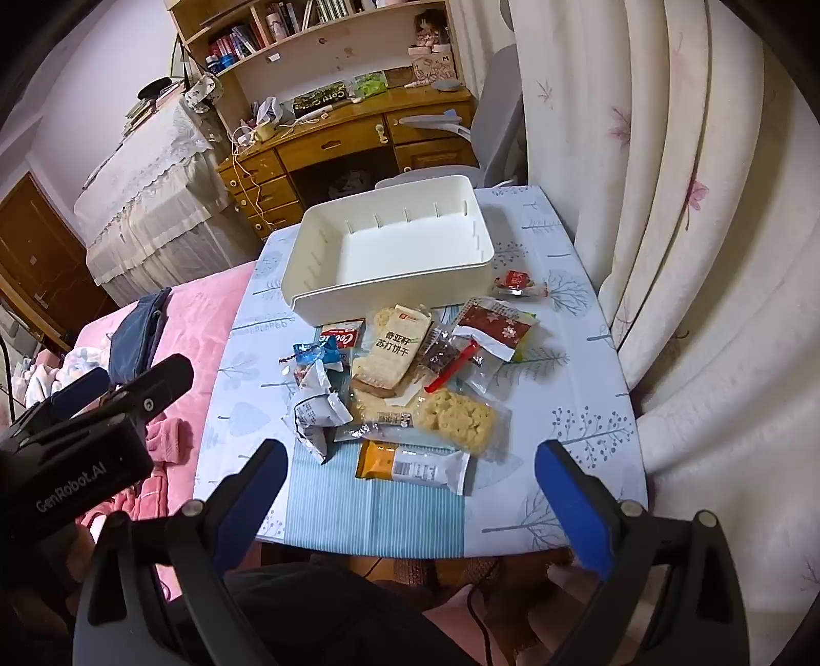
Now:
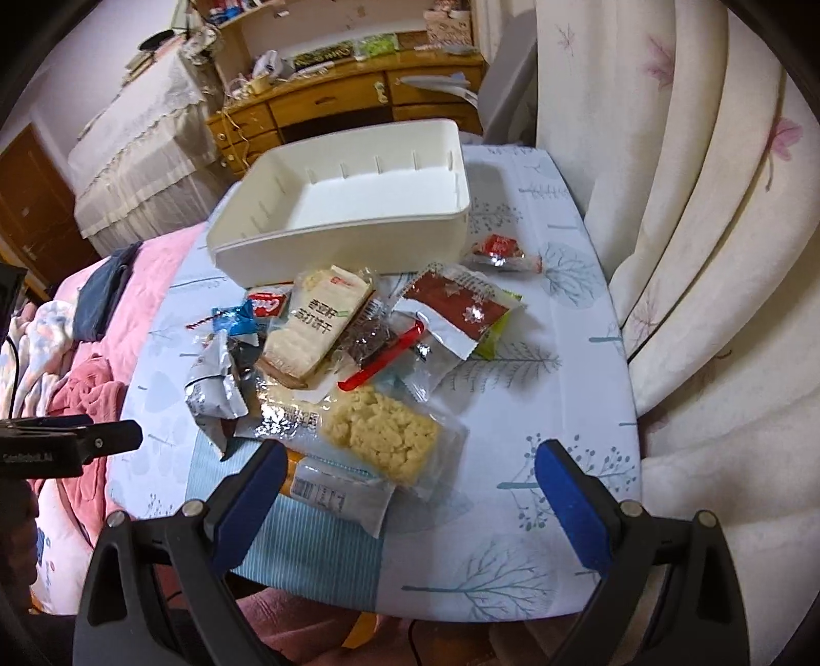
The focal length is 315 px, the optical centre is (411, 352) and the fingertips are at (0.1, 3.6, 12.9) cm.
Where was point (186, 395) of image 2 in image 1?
[297, 412]
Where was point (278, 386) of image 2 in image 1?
[371, 397]
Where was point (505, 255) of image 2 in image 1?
[521, 286]
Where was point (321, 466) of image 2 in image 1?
[414, 449]
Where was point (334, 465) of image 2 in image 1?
[424, 447]
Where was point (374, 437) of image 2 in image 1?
[454, 420]
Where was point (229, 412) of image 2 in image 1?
[338, 420]
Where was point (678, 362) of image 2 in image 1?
[648, 345]
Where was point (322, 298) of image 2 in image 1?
[395, 331]
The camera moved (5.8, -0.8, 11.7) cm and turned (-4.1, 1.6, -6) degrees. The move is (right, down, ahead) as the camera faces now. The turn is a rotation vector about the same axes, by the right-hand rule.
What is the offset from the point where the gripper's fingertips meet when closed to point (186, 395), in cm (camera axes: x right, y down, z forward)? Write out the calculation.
In image 1: (297, 412)
Lens distortion: too large to triangulate
Depth by eye ≈ 23.7 cm
Right of the camera ≈ -21.0 cm
Down from the camera ≈ 4.0 cm
Offset = (right, down, depth) − fingertips = (-21.0, 4.0, 23.7) − (0.1, 3.6, 12.9) = (-21.1, 0.4, 10.8) cm
Would closing now pinch that exact spot? no
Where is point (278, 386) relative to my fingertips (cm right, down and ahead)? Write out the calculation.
In image 1: (371, 397)
Lens distortion: too large to triangulate
Depth by eye ≈ 27.2 cm
Right of the camera ≈ -12.3 cm
Down from the camera ≈ 3.1 cm
Offset = (right, down, depth) − fingertips = (-12.3, 3.1, 27.2) − (0.1, 3.6, 12.9) = (-12.4, -0.5, 14.3) cm
Would closing now pinch that exact spot? no
